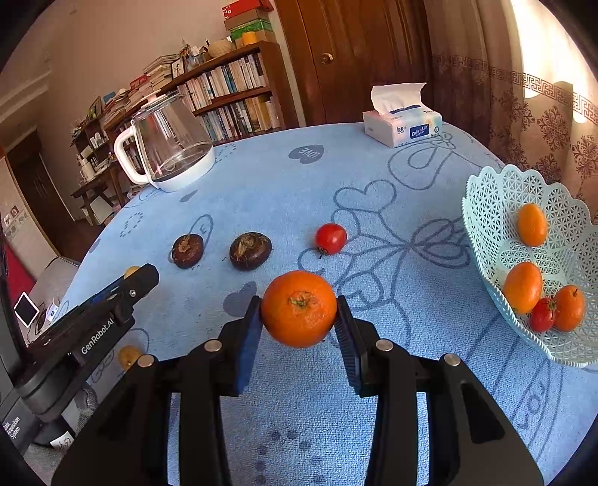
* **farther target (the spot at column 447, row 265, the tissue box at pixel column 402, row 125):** tissue box at pixel column 402, row 125
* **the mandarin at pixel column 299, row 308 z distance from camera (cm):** 9.9
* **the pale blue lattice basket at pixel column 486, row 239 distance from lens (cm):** 16.0
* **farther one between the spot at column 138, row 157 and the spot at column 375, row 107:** spot at column 138, row 157
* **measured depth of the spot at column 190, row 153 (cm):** 38.4
